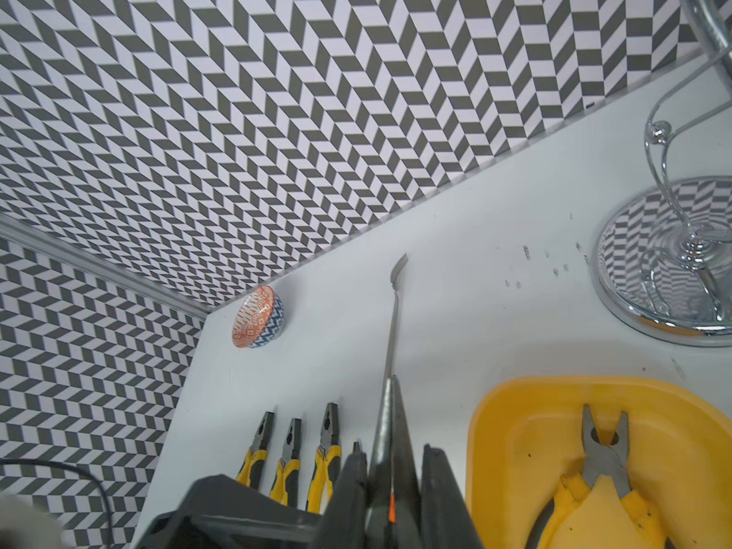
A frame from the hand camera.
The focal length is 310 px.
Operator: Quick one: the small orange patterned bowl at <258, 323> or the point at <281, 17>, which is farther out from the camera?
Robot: It's the small orange patterned bowl at <258, 323>.
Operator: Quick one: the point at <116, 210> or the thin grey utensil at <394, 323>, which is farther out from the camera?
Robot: It's the point at <116, 210>.
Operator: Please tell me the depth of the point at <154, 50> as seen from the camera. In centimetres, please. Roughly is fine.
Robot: About 38 centimetres.
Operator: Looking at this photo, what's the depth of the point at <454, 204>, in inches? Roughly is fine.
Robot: Around 18 inches.
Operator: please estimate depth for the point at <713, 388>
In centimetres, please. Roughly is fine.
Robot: Somewhere near 21 centimetres.
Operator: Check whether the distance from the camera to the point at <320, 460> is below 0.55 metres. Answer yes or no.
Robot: yes
